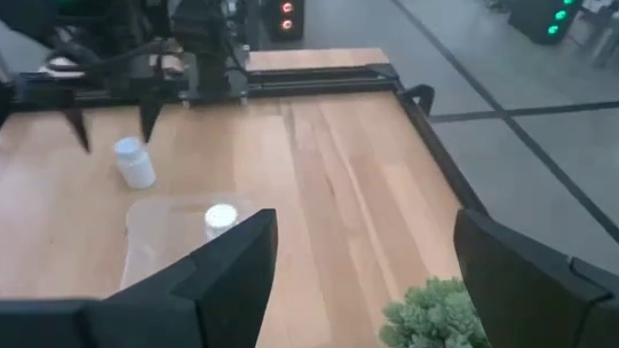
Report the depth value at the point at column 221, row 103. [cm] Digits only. 72.8
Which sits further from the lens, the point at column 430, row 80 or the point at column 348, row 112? point at column 430, row 80
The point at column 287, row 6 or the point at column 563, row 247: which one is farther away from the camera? point at column 287, row 6
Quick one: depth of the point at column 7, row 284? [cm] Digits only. 44.7
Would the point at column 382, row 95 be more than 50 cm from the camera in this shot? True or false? true
